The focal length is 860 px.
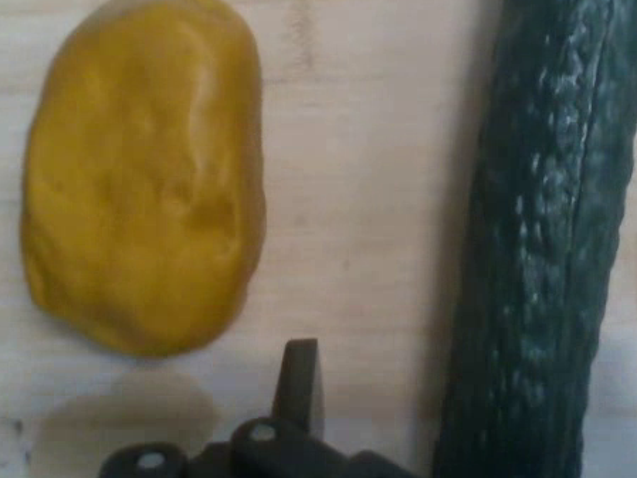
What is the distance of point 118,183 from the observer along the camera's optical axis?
0.193 m

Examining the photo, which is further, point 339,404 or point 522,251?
point 339,404

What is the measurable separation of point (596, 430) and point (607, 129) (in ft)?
0.273

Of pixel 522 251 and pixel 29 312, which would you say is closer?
pixel 522 251

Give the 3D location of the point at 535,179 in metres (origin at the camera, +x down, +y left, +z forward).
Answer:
(-0.014, -0.050, 0.195)

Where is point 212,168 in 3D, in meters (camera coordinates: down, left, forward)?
(-0.016, 0.024, 0.193)

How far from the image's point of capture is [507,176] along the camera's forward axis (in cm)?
19.9

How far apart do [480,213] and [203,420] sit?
0.314 ft

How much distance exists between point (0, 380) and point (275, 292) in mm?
80

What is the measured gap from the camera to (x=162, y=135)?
7.57 inches

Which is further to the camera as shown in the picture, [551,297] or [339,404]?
[339,404]

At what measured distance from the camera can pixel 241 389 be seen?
0.781 feet

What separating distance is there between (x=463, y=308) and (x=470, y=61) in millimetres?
73

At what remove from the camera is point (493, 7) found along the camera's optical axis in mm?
237

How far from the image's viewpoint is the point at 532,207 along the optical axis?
19.5cm

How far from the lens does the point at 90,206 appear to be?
19.4cm

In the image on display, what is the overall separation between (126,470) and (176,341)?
0.273ft

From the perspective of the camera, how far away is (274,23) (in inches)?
9.55

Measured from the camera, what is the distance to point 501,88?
0.669 ft

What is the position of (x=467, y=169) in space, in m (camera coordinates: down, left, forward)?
(-0.019, -0.041, 0.235)

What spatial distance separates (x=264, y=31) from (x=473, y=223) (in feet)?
0.276
